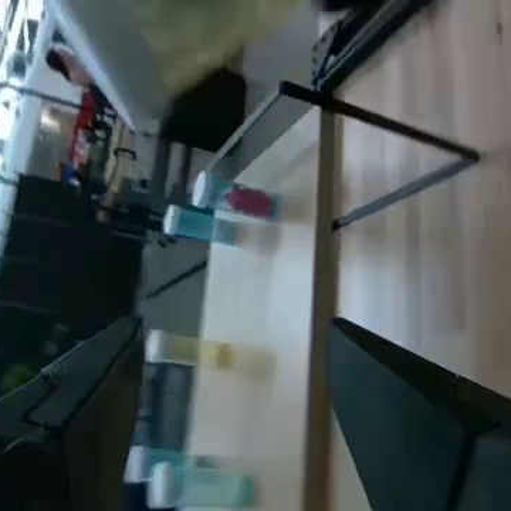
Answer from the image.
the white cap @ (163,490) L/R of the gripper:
left
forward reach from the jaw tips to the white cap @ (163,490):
12.1cm
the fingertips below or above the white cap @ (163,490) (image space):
above
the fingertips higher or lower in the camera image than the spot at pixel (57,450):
higher
